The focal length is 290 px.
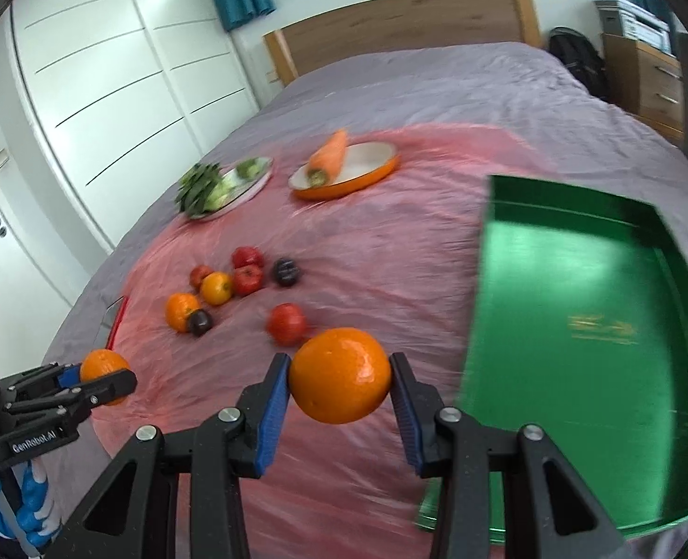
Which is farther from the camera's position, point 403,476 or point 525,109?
point 525,109

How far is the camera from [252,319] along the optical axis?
25.1 cm

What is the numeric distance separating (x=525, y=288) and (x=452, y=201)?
0.429ft

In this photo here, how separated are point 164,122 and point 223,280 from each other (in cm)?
124.8

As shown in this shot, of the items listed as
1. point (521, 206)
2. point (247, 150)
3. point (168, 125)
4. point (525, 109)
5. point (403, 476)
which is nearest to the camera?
point (403, 476)

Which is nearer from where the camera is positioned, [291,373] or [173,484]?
[173,484]

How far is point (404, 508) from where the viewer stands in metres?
0.116

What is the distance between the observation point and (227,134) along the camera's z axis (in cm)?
142.6

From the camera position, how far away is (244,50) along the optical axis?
136.0cm

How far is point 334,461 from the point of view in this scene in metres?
0.144

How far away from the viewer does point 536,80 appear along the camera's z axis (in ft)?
2.171

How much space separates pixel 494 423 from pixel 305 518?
122 mm

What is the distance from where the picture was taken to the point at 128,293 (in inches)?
15.02

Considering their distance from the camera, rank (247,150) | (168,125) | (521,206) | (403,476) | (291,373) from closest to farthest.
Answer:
1. (291,373)
2. (403,476)
3. (521,206)
4. (247,150)
5. (168,125)

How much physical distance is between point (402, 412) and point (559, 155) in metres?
0.447

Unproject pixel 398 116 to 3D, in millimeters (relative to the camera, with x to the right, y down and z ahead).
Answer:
(123, -368, 566)

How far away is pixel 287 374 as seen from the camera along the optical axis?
0.108 m

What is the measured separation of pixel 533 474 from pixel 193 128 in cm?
162.3

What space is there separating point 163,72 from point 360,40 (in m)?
1.034

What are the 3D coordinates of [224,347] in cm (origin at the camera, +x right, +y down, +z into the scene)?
(-10.7, 6.0, 23.7)

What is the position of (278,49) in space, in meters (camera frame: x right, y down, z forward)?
(-0.380, -1.376, 1.282)

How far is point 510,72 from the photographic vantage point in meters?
0.728
